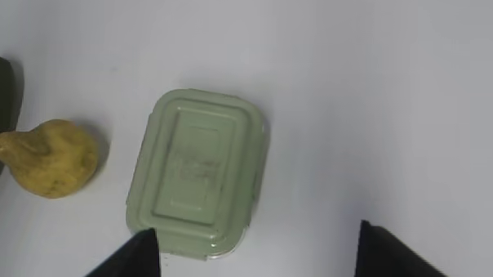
Prompt: Quick one: lateral offset from the jaws to the yellow pear @ (51,159)? Use a full sentence.
Response: Centering the tool tip on the yellow pear @ (51,159) calls for a sideways translation of 17.4 centimetres to the left.

Prompt: Along the approach vector, what's the offset from the TCP to the yellow pear @ (51,159)? Use a full sentence.
Response: The along-axis distance from the fingertips to the yellow pear @ (51,159) works out to 22.6 centimetres.

